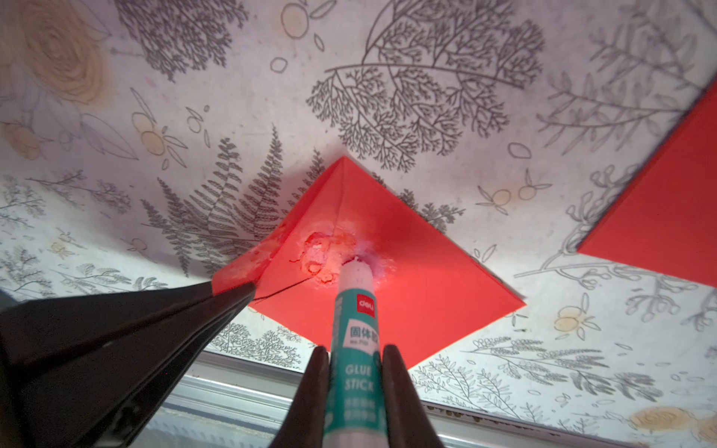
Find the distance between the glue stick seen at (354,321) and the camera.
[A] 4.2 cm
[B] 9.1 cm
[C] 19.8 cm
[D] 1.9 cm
[B] 9.1 cm
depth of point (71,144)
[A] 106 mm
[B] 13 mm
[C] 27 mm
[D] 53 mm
[A] 106 mm
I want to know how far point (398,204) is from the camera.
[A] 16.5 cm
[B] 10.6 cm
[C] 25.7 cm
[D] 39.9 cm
[B] 10.6 cm
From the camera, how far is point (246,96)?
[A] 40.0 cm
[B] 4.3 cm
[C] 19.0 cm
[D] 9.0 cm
[D] 9.0 cm
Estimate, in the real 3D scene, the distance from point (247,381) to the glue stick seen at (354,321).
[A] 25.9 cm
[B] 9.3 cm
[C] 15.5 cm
[C] 15.5 cm
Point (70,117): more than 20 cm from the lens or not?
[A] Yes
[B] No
[B] No
